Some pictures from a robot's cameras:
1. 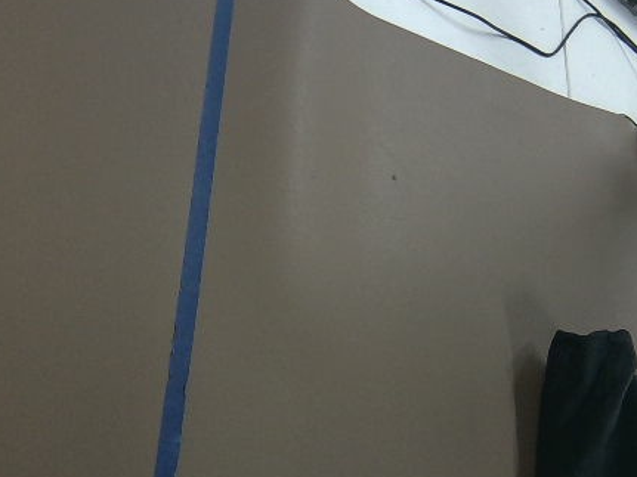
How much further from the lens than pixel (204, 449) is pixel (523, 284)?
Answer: Pixel (523, 284) is 13.3 centimetres farther back.
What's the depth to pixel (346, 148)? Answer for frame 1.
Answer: 41.5 centimetres.
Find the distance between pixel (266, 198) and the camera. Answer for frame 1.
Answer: It's roughly 37.8 centimetres from the lens.
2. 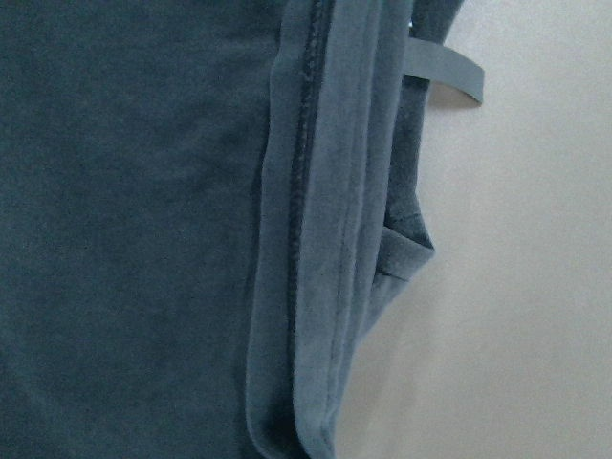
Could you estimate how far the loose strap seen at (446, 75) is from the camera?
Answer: 18.7 centimetres, roughly.
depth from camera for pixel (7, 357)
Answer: 14.9 centimetres or so.
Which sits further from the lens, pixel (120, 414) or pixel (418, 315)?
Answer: Looks like pixel (418, 315).
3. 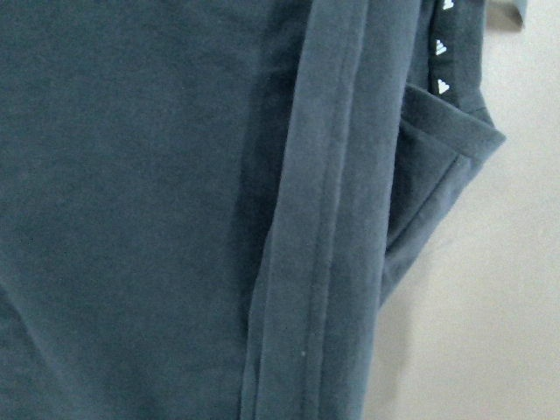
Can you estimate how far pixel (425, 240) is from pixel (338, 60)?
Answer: About 8.1 centimetres, straight-line.
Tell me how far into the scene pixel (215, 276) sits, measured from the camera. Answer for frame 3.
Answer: About 15.4 centimetres.
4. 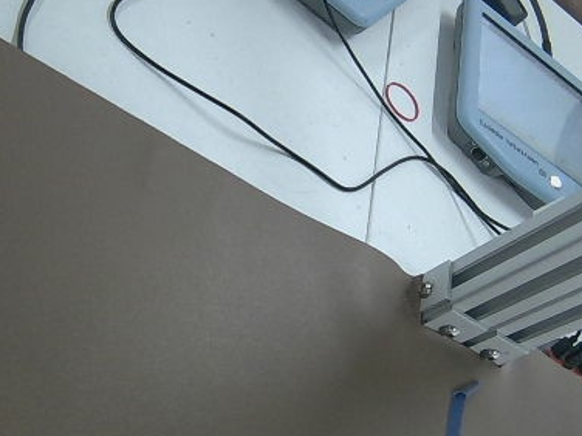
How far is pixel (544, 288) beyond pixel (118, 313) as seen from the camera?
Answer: 6.1 centimetres behind.
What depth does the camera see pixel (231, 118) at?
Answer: Its depth is about 54.6 centimetres.
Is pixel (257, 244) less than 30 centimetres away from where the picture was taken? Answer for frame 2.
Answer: yes
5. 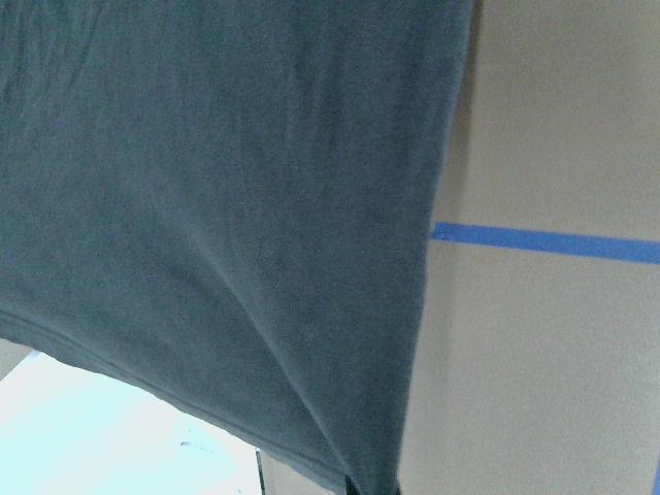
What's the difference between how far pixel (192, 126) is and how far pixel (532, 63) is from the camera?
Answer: That's about 5.5 centimetres.
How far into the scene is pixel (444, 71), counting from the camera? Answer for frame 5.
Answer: Roughly 20.3 centimetres from the viewpoint.
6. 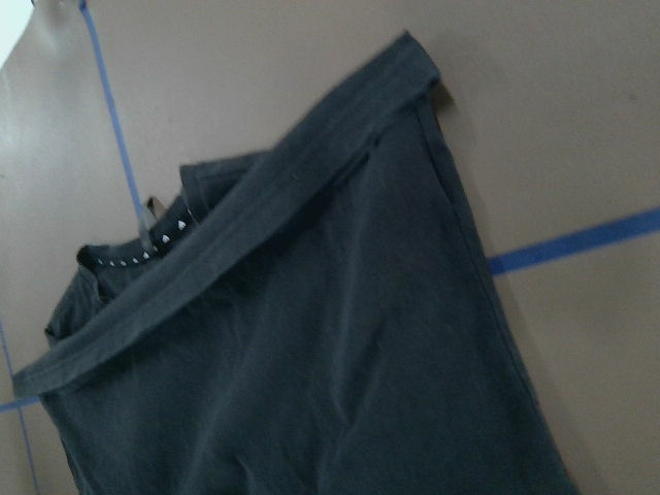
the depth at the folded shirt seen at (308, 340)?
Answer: Close to 30.1 centimetres.
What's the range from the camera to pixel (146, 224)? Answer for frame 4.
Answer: It's about 32.0 centimetres away.
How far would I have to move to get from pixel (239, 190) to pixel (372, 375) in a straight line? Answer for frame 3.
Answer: It's about 9.5 centimetres.
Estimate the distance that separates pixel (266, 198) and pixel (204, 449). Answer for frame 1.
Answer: Close to 13.6 centimetres.
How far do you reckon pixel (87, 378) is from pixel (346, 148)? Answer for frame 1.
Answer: About 19.9 centimetres apart.
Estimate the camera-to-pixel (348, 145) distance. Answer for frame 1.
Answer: Looks like 41.6 centimetres.
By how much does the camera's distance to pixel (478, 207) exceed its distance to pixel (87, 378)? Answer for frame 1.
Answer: Estimated 14.7 centimetres.
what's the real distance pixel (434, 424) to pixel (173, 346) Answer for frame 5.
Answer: ~15.9 centimetres
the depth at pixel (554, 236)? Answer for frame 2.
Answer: It's roughly 20.3 centimetres from the lens.
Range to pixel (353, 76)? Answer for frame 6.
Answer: Pixel (353, 76) sits about 26.7 centimetres away.
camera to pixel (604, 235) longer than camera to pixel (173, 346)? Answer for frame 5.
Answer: no
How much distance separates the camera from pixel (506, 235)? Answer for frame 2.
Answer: Approximately 19.8 centimetres.
